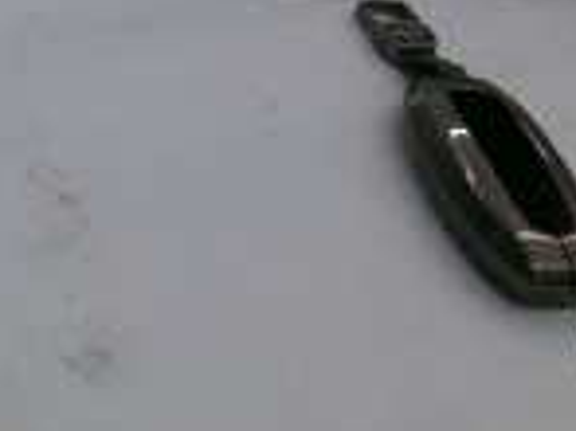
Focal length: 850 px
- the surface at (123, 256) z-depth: 8.9 in.
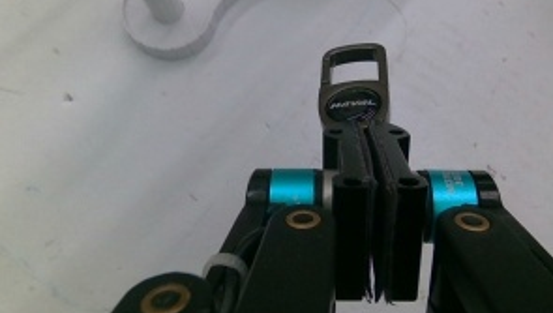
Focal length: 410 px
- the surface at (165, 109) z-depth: 10.7 in.
